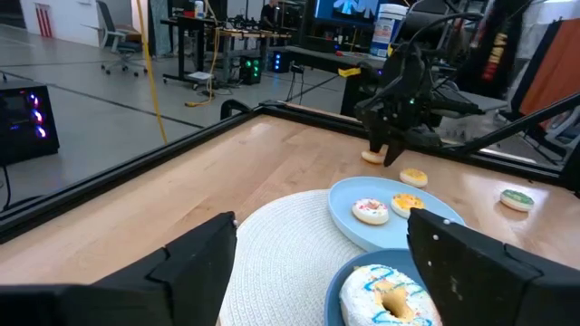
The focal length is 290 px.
### I'd like the distance from the camera to the point at [250, 262]. (in feet) Tell me briefly.
The point at [250, 262] sits about 1.0 ft away.

### Check whether the distance from the camera to the point at [152, 269] exceeds 0.1 ft. (yes/no)
Yes.

### nearer the camera? the point at [103, 158] or the point at [305, 18]
Tell me briefly.
Pretty sure it's the point at [305, 18].

### Of the point at [116, 33] and the point at [12, 177], which has the smaller depth? Tell me briefly.
The point at [12, 177] is closest.

### Please report the distance between the lens and the point at [359, 245]. (in feet) Tell me briefly.
1.1 ft or so.

### What distance separates the point at [116, 33] from the point at [152, 269]? (in feet) Tell me briefly.
~18.4 ft

### Estimate the distance that separates the point at [103, 158] and the point at [12, 177]. (in feet) Tell me briefly.
Best guess: 1.6 ft.

